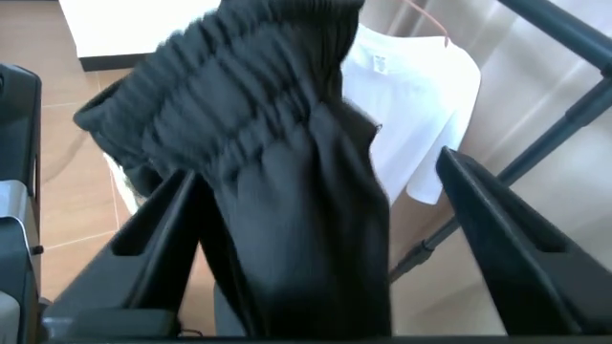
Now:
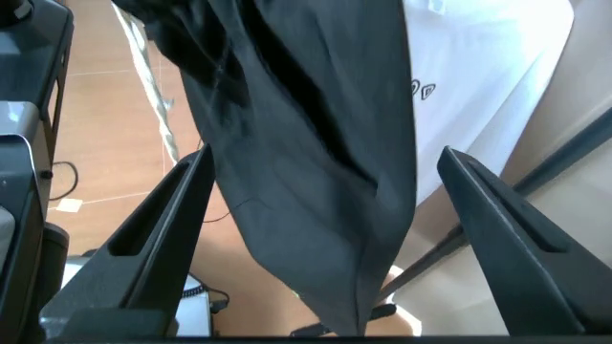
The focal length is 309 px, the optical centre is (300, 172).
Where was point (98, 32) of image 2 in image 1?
[24, 63]
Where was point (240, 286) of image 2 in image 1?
[208, 320]
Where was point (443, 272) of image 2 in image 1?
[399, 282]
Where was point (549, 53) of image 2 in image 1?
[466, 102]
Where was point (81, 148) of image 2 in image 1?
hidden
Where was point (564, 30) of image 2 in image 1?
[475, 85]
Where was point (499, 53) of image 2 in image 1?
[430, 101]
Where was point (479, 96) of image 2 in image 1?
[417, 133]
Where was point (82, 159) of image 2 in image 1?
hidden
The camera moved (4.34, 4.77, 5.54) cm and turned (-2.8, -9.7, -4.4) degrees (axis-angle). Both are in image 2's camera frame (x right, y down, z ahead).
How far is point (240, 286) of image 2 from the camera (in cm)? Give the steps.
Match in image 1: (208, 320)
Lens distortion: small
Without the rotation = (208, 320) rotated by (2.8, 9.7, 4.4) degrees = (254, 292)
Disparity in x = 254 - 240 = 14 px
Pixels from centre = 254 - 300 = -46 px
Depth = (focal length · move right - pixels from centre · move ahead) / disparity = (309 · 4.34 - (-46) · 5.54) / 14 = (1341.06 - (-254.84)) / 14 = 1595.9 / 14 = 114.0 cm
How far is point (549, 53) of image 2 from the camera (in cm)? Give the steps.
Match in image 1: (466, 102)
Lens distortion: too large to triangulate
Depth by eye ≈ 45.5 cm
